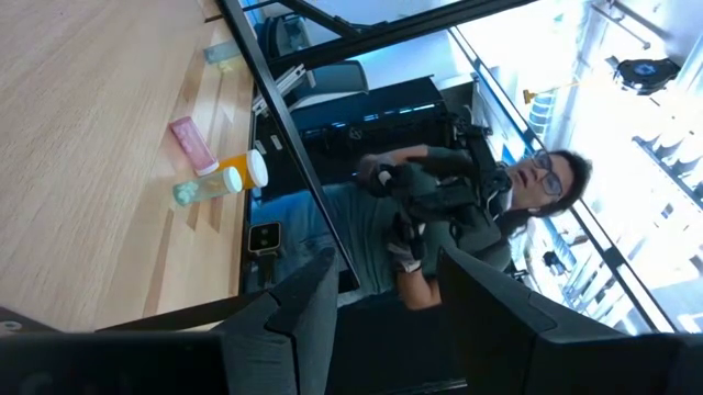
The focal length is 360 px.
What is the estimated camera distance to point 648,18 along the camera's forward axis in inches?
108.35

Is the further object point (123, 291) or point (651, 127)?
point (651, 127)

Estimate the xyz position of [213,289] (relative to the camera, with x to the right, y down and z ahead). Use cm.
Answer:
(-15.3, 9.6, 38.5)

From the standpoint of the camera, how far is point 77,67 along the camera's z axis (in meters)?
0.273

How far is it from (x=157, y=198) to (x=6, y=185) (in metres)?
0.133

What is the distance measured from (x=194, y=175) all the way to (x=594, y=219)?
2.770 meters

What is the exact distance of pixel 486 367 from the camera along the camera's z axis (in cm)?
7.4

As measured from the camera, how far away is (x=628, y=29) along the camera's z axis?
9.484 feet

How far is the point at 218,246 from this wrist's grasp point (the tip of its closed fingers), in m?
0.357

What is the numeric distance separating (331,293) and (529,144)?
11.477ft

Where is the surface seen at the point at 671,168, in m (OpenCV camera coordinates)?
(1.826, -0.187, 2.031)

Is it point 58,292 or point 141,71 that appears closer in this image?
point 58,292

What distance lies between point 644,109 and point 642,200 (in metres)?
0.715

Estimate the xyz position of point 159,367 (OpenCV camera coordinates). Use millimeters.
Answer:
(-20, 17, 36)

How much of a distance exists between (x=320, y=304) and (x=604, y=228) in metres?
2.924

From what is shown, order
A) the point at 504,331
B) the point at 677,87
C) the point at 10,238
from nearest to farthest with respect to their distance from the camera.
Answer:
the point at 504,331
the point at 10,238
the point at 677,87

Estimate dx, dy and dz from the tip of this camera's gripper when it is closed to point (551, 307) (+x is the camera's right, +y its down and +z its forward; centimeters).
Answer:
(2.7, 0.1, -4.3)

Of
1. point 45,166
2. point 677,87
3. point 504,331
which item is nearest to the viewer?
point 504,331

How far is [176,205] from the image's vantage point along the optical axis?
357 mm

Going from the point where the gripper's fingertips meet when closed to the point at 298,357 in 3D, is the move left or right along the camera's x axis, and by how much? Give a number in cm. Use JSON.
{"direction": "left", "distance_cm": 2.0}

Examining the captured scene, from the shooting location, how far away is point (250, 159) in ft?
1.362

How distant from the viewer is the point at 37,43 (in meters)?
0.243

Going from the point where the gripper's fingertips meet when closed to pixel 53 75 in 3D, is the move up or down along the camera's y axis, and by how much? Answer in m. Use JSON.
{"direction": "up", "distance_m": 0.108}

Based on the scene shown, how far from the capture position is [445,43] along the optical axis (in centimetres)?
349.9

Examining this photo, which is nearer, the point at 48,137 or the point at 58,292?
the point at 58,292

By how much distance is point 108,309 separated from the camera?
0.798 ft

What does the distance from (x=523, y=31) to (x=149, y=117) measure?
12.465 ft
